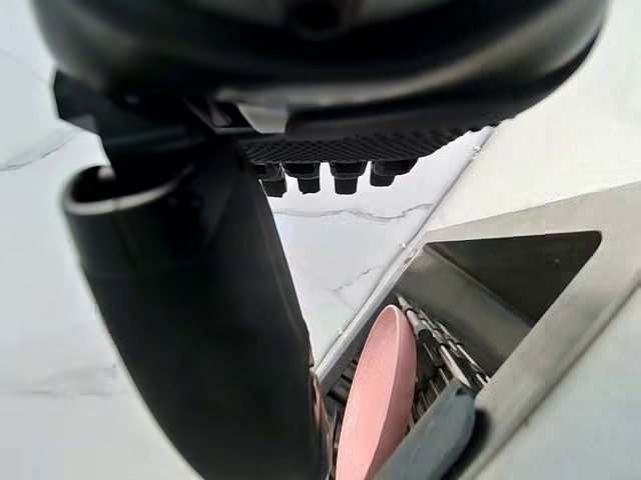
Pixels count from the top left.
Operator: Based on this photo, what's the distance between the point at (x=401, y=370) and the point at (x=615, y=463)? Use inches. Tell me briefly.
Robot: ~7 inches
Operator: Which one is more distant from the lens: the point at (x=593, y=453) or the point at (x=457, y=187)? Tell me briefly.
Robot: The point at (x=457, y=187) is further away.
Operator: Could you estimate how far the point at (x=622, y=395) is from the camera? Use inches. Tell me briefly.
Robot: It's 3 inches away.
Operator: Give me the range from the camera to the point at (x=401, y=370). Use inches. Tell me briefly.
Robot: About 9 inches from the camera.
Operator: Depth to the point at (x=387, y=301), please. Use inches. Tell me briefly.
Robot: Close to 16 inches.
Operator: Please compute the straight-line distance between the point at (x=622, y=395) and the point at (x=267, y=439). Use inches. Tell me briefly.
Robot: That's roughly 3 inches.
